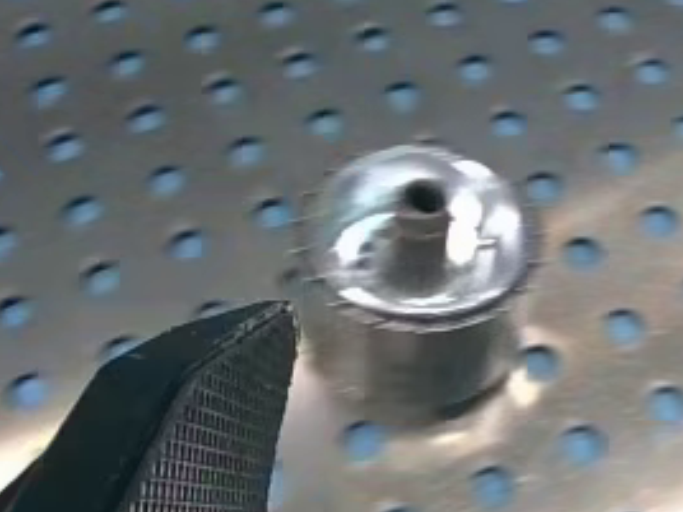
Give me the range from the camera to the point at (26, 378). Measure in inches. The estimated depth of the point at (26, 378) from the camera is 8.0 in.
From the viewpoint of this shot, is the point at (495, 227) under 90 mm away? Nope.
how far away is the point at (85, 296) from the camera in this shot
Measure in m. The distance between the lens and the point at (85, 296) is 0.211 m.
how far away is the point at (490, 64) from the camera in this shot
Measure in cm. The point at (490, 64) appears at a camera distance of 22.9 cm.
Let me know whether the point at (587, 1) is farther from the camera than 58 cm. Nope.
